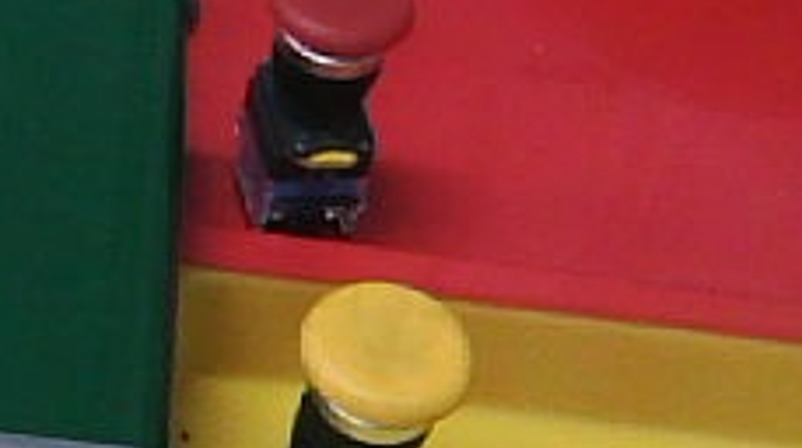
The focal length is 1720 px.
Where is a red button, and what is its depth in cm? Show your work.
Pixel: (341, 5)
Opposite edges: (271, 5), (411, 5)
Size in the image = 411 − 271 = 140 px
Actual size ≈ 3.6 cm
Depth = focal length × actual size ÷ size in the image = 1720 × 3.6 ÷ 140 = 44.2 cm
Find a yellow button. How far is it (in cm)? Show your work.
Pixel: (379, 344)
Opposite edges: (302, 355), (471, 355)
Size in the image = 471 − 302 = 169 px
Actual size ≈ 3.6 cm
Depth = focal length × actual size ÷ size in the image = 1720 × 3.6 ÷ 169 = 36.6 cm
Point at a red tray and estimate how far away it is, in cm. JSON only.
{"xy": [754, 68], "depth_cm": 56.6}
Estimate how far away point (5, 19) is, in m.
0.418
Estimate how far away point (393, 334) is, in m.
0.366
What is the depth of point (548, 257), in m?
0.494
